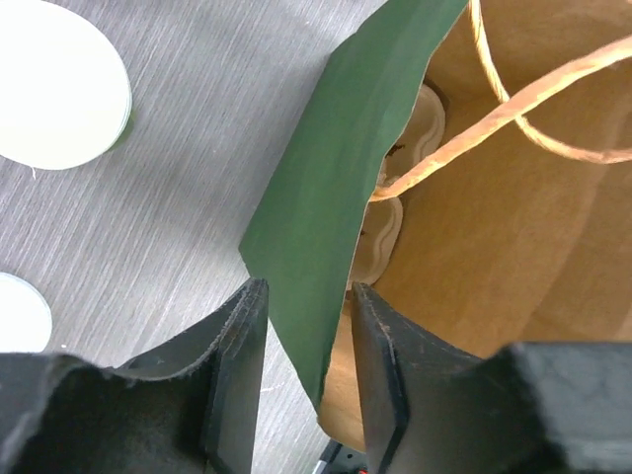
Prompt: Less than 20 cm from the camera: is that where the surface at column 164, row 228 is? Yes or no?
Response: No.

Prompt: How far away does the surface at column 258, row 339 sit from the point where this was shot? Answer in centimetres.
Response: 12.0 cm.

Prompt: Is the surface at column 305, row 293 less than 21 cm out from the lens? Yes or no?
Response: Yes.

Prompt: i need the depth for the surface at column 58, row 331
Answer in centimetres.
Response: 33.8 cm.

Prompt: More than 1.5 cm between the camera and the surface at column 75, row 429? Yes or no?
Response: Yes.

